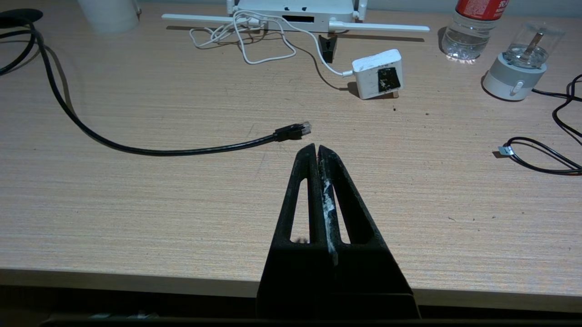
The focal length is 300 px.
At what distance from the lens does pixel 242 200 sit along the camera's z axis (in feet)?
0.899

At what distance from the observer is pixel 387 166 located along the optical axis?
0.306 m

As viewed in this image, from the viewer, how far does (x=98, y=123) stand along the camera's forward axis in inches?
13.67

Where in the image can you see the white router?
(295, 7)

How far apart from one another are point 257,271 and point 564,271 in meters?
0.238

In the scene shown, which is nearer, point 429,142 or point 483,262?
point 483,262

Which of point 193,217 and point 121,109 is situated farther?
point 121,109

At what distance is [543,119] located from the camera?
14.01 inches

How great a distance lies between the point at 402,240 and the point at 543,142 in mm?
222

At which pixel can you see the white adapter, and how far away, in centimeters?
[377, 73], 35.9 centimeters

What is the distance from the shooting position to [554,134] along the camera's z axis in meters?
0.338

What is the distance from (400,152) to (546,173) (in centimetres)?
14.3

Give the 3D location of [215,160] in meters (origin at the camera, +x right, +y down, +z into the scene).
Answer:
(-0.075, -0.007, 0.308)

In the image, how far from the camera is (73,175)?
0.959ft

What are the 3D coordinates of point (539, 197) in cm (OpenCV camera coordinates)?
(23.6, 2.9, 28.0)

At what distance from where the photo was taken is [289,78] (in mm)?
413

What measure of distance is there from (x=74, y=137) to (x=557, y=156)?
0.519 m

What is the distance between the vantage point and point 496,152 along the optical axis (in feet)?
1.049

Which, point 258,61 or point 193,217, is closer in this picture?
point 193,217
